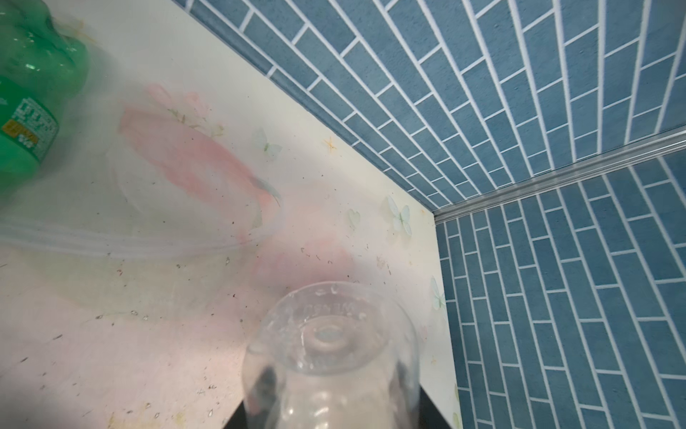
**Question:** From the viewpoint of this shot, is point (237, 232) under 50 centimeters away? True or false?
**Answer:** True.

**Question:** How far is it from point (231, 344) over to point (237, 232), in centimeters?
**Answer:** 11 centimeters.

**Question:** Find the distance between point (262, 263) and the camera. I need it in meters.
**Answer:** 0.30 meters.

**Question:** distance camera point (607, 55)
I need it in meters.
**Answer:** 0.37 meters.

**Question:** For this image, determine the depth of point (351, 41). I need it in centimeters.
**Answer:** 36 centimeters.

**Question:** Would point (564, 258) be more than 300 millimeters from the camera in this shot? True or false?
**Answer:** True.

